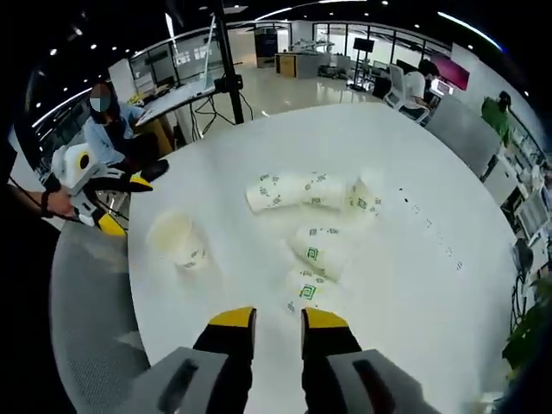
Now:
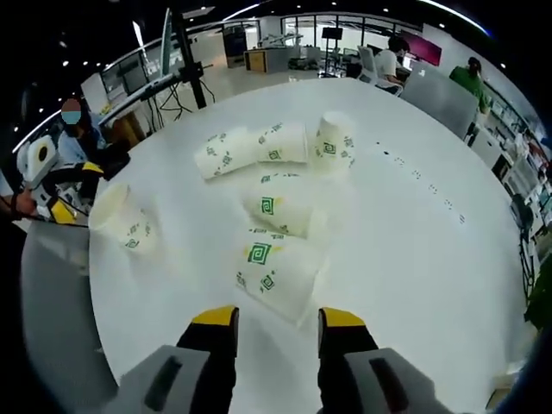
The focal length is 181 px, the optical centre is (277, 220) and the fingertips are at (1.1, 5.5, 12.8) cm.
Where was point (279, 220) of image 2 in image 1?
[320, 265]
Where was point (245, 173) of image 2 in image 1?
[289, 211]
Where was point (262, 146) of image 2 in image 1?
[307, 192]
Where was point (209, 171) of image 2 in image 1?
[259, 206]
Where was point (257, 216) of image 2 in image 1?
[301, 256]
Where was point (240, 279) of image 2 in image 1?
[291, 306]
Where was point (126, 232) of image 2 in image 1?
[187, 257]
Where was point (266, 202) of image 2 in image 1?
[312, 251]
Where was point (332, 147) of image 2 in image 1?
[364, 203]
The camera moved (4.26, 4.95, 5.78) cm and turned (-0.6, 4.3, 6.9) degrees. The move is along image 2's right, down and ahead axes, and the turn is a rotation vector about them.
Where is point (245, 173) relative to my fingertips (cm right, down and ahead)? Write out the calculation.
Same point in image 1: (289, 211)
Lens distortion: small
With the camera's turn undone = (289, 211) rotated by (0.6, -4.3, -6.9) degrees = (274, 209)
Shift in y = 209 - 173 = 36 px
Pixels from centre = 209 - 220 = -11 px
Depth = (focal length * move down - pixels from centre * move ahead) / shift = (181 * 4.95 - (-11) * 5.78) / 36 = (895.95 - (-63.58)) / 36 = 959.53 / 36 = 26.7 cm
Right of the camera: about -4.9 cm
Down from the camera: about -7.2 cm
From the fingertips = (right, down, depth) - fingertips = (-4.9, -7.2, 26.7) - (1.1, 5.5, 12.8) = (-6.0, -12.7, 13.9) cm
If I closed now, would that point be between the fingertips? no
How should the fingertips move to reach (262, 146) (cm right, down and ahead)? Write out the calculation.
Same point in image 1: (307, 192)
Lens distortion: too large to triangulate
Depth: about 23.2 cm
Right of the camera: about -2.0 cm
Down from the camera: about -10.2 cm
From the fingertips = (right, down, depth) - fingertips = (-2.0, -10.2, 23.2) - (1.1, 5.5, 12.8) = (-3.1, -15.7, 10.4) cm
If I closed now, would that point be between the fingertips? no
